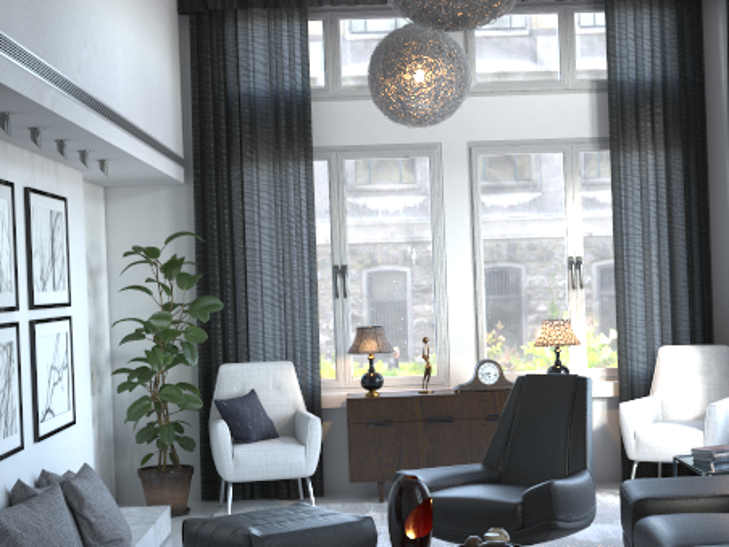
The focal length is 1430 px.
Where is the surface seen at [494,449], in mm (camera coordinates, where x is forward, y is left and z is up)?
(6429, -587, -794)

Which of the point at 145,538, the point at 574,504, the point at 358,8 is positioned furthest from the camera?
the point at 358,8

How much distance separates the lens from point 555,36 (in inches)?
340

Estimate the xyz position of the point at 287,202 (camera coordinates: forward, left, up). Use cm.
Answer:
(846, 45, 42)

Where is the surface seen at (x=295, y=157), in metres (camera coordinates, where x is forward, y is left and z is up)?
(8.48, 0.40, 0.69)

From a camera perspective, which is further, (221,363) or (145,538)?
(221,363)

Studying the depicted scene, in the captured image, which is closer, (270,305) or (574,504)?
(574,504)

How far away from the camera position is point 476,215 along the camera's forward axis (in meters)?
8.60

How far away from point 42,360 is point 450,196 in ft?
10.3

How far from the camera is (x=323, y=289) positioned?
339 inches

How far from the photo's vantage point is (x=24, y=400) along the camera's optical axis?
6005mm

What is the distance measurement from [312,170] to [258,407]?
4.75 ft

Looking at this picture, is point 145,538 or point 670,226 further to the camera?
point 670,226

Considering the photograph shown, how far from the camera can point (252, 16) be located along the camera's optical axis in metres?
8.47

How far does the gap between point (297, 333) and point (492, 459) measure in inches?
92.5

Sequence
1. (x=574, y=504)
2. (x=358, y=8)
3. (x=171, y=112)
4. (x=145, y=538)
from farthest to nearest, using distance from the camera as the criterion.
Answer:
(x=358, y=8)
(x=171, y=112)
(x=145, y=538)
(x=574, y=504)

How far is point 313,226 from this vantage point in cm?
847

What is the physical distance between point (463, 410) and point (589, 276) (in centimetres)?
122

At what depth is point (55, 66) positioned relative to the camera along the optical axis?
501cm

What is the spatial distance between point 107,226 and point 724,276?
147 inches

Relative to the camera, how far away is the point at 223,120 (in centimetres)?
847

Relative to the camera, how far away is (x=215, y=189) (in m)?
8.46

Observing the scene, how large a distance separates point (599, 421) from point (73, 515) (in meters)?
3.67
